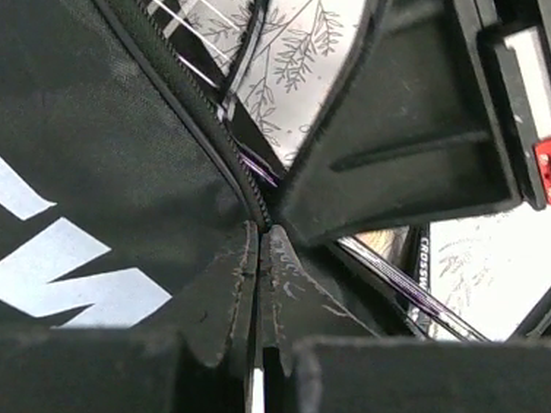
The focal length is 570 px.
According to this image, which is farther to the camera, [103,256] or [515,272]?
[515,272]

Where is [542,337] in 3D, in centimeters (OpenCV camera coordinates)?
(14.8, 7.3, 32.3)

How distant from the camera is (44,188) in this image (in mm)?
228

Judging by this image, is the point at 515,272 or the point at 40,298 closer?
the point at 40,298

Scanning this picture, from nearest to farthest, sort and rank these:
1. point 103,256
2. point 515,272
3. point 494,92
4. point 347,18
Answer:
point 494,92 → point 103,256 → point 347,18 → point 515,272

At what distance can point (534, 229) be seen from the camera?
31.7cm

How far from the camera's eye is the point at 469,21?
0.143 m

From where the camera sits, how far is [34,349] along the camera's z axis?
34 mm

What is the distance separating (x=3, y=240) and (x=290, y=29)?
0.161 metres

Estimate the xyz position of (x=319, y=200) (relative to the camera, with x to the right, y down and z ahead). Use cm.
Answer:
(1.4, -0.2, 18.5)

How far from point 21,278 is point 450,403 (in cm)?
23.2

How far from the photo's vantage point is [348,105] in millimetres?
169

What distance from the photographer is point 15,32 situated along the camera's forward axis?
210 millimetres

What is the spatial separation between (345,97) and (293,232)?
1.97 inches

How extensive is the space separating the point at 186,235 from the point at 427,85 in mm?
120

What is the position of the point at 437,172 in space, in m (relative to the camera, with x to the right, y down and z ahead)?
(0.049, -0.010, 0.174)

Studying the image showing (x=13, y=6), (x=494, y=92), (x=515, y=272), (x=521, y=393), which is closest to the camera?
(x=521, y=393)

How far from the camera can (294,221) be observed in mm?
190

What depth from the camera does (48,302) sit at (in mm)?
240

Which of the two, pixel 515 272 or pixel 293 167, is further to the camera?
pixel 515 272

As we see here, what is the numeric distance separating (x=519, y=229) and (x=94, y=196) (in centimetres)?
22.4

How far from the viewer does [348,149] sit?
17.6cm

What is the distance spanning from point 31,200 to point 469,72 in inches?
6.83
